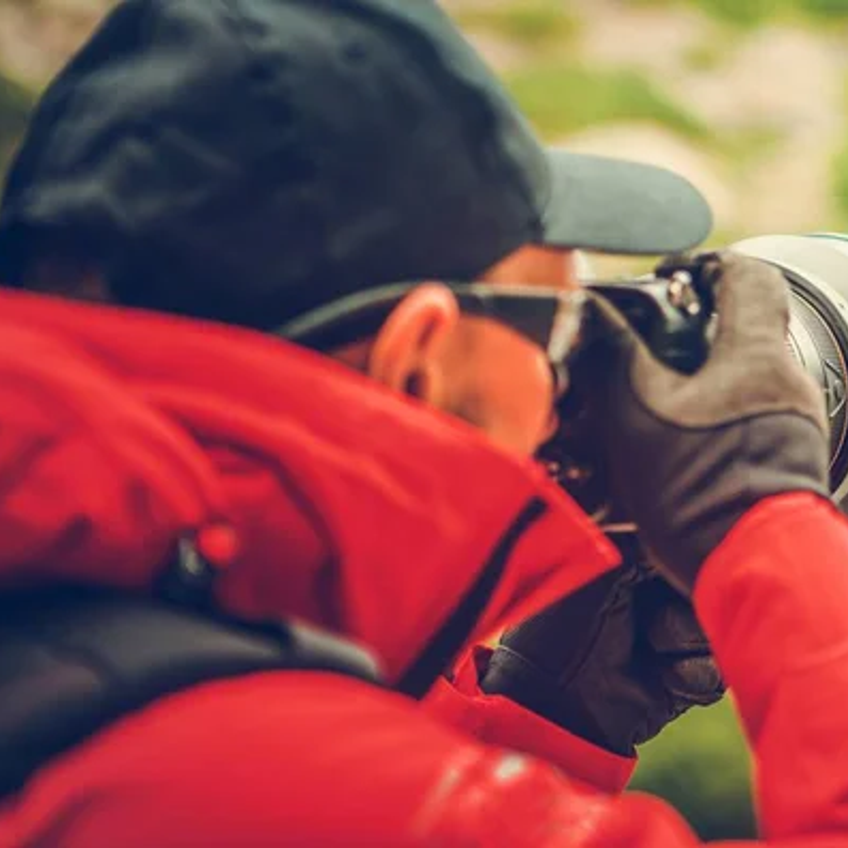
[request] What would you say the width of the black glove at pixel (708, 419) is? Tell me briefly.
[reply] The width of the black glove at pixel (708, 419) is 4.1 in.
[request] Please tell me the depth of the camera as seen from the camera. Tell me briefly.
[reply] In camera coordinates, the camera has a depth of 46.1 in.
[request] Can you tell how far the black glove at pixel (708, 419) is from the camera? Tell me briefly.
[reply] The distance from the camera to the black glove at pixel (708, 419) is 37.5 in.
